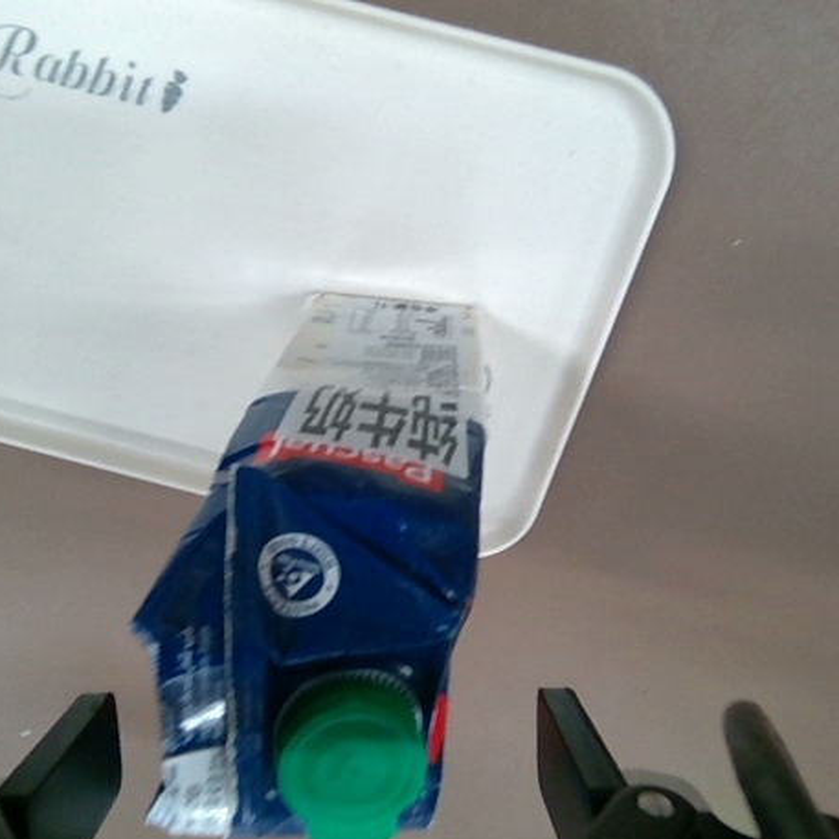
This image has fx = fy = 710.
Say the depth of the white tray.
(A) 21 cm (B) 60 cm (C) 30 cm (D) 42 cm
C

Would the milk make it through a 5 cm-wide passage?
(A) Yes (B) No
B

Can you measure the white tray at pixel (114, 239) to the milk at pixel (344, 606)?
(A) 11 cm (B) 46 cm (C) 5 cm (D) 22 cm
D

